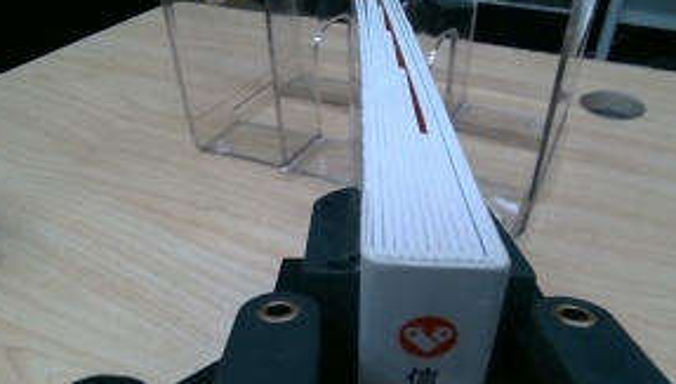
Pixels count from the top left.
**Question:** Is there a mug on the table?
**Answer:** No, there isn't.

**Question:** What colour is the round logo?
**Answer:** Red and white

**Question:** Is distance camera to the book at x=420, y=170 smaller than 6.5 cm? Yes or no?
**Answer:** no

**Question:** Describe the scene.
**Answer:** A dark gripper holds a white, book-like object with a round logo on its near end. Behind it, a clear plastic holder stands on a light wood-grain table. There is a round hole in the tabletop at the right.

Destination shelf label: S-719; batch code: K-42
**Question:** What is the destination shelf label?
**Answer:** The destination shelf label is S-719.

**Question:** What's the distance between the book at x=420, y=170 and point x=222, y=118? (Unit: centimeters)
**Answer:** 33.4 cm

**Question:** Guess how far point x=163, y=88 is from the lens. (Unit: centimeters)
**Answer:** 47.8 cm

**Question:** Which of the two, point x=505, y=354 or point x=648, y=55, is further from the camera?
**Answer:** point x=648, y=55

